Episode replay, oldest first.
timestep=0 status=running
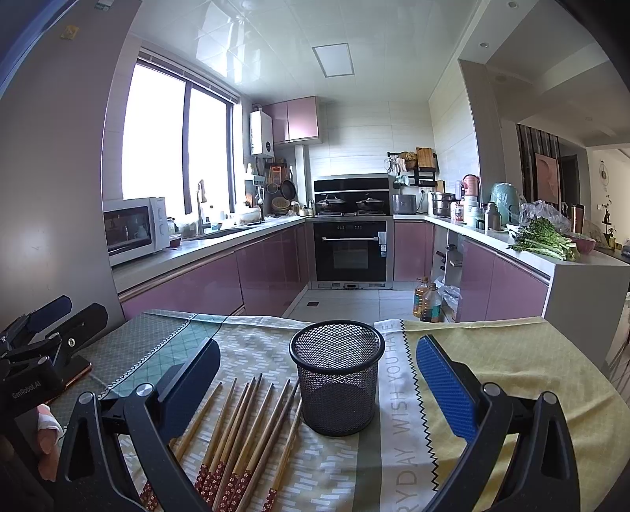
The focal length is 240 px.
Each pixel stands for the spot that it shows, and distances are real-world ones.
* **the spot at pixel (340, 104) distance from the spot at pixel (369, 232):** 6 feet
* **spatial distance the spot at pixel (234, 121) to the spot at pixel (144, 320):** 8 feet
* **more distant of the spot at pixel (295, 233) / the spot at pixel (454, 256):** The spot at pixel (295, 233)
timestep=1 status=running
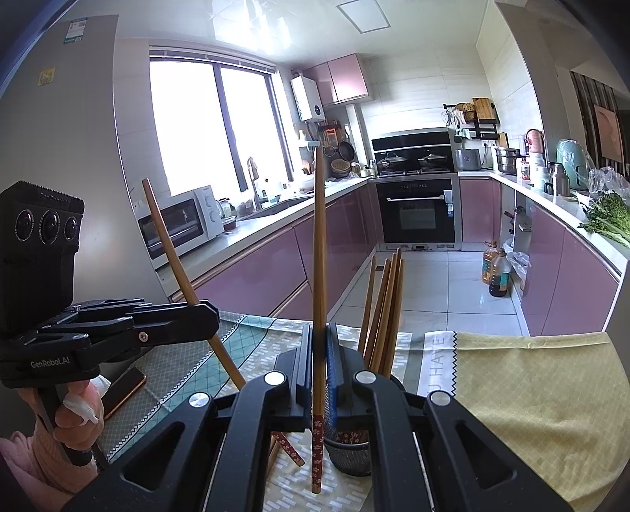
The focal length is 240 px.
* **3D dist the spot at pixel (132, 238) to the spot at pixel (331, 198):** 4 feet
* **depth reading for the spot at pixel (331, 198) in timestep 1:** 5 feet
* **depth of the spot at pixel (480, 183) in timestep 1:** 6 feet
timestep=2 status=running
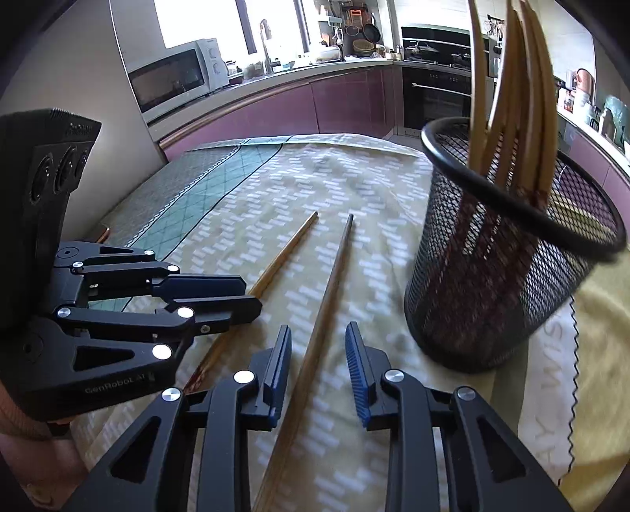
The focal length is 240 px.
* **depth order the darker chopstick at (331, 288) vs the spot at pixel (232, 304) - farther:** The darker chopstick at (331, 288)
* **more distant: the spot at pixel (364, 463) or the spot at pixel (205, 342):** The spot at pixel (205, 342)
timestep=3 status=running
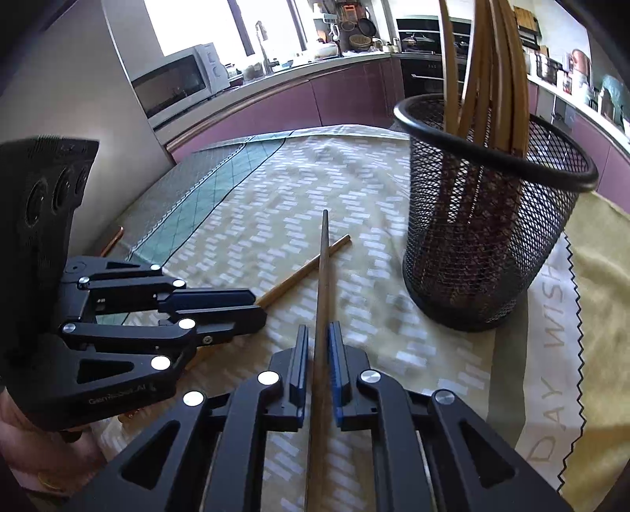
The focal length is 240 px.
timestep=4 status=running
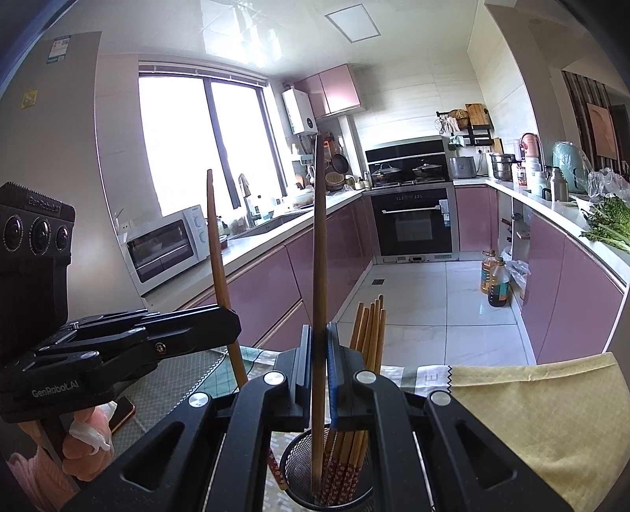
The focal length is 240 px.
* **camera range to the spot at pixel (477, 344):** 4 feet
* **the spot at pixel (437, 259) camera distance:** 7 feet
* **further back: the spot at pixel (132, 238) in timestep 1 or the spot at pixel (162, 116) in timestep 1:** The spot at pixel (162, 116) in timestep 1
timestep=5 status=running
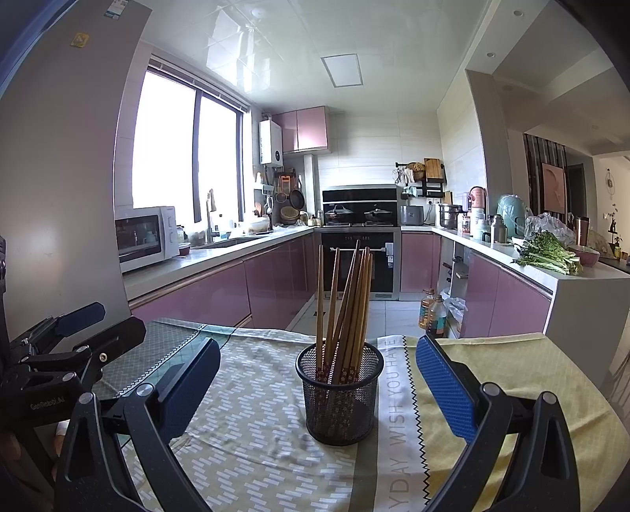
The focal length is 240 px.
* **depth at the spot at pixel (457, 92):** 5 feet
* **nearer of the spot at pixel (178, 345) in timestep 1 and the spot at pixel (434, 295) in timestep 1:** The spot at pixel (178, 345) in timestep 1
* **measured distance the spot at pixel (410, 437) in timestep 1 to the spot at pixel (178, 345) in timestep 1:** 2 feet
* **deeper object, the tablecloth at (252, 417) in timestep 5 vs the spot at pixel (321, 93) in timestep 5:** The spot at pixel (321, 93) in timestep 5
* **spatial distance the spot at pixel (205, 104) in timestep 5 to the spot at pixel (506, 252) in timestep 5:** 8 feet
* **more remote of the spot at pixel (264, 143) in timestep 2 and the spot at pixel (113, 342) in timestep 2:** The spot at pixel (264, 143) in timestep 2
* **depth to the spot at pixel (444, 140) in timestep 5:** 7 feet
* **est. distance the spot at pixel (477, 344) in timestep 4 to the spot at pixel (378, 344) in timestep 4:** 4 feet
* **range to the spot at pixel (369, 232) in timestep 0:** 8 feet
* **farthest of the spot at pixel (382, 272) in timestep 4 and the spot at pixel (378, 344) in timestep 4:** The spot at pixel (382, 272) in timestep 4
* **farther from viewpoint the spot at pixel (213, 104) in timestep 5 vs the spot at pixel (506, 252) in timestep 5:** The spot at pixel (213, 104) in timestep 5
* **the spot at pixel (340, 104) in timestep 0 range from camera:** 8 feet
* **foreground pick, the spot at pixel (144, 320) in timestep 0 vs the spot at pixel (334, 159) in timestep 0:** The spot at pixel (144, 320) in timestep 0
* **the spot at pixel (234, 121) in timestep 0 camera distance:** 7 feet
